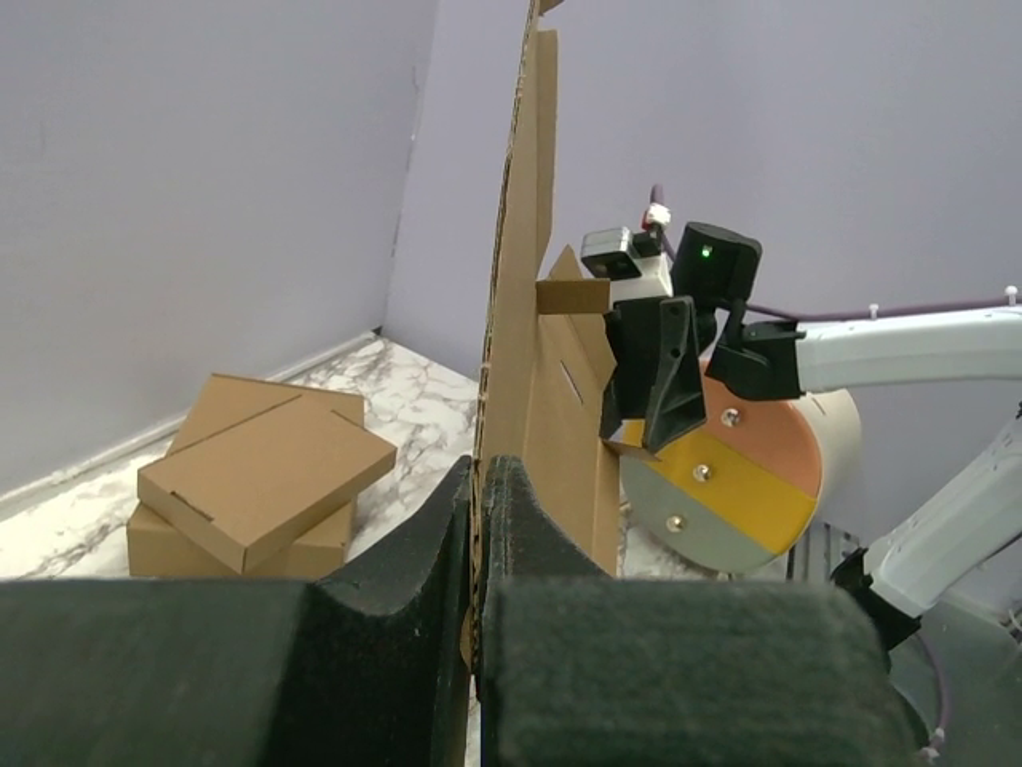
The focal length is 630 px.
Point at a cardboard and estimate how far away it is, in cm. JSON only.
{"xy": [253, 486], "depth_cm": 55.7}
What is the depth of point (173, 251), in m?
0.663
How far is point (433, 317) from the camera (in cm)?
106.9
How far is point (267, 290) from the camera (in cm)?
81.5
